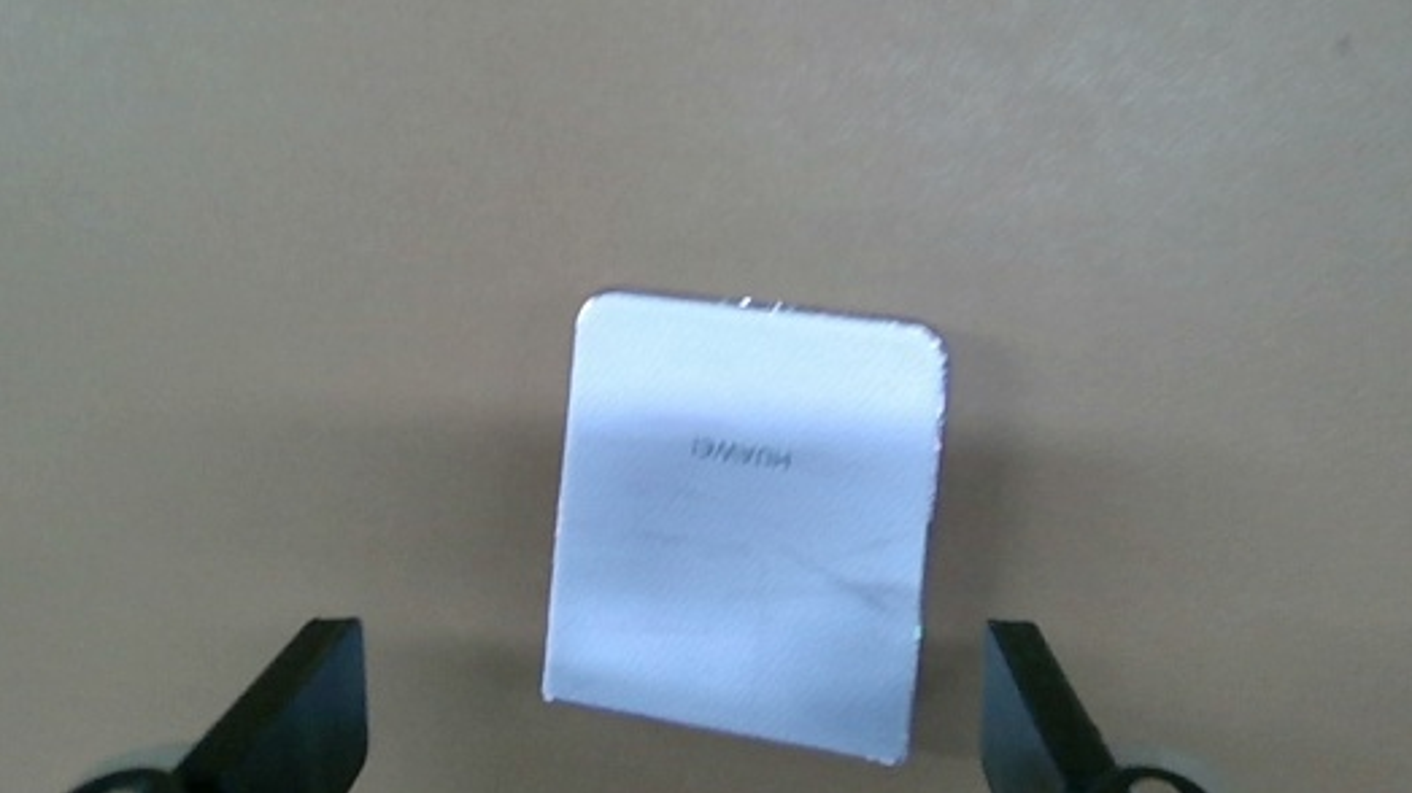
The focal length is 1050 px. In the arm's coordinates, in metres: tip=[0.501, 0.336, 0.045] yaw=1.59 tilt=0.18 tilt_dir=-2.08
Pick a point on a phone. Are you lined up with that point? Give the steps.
Phone: at (749, 524)
Going straight down, the gripper lands at: (719, 567)
Offset right in the image ≈ 0.006 m
Offset up in the image ≈ 0.009 m
Image right, in the arm's axes = (cos(yaw), sin(yaw)) = (cos(1.59), sin(1.59)) = (-0.019, 1.000)
Image up, in the arm's axes = (-sin(yaw), cos(yaw)) = (-1.000, -0.019)
Move = offset right × image right + offset up × image up = 0.006 × (-0.019, 1.000) + 0.009 × (-1.000, -0.019) = (-0.009, 0.006) m
Goal = tip + move = (0.501, 0.336) + (-0.009, 0.006) = (0.492, 0.342) m
Length of the move = √((-0.009)² + 0.006²) = 0.011 m
Lined up (within 0.02 m)? 0.011 < 0.02, so yes
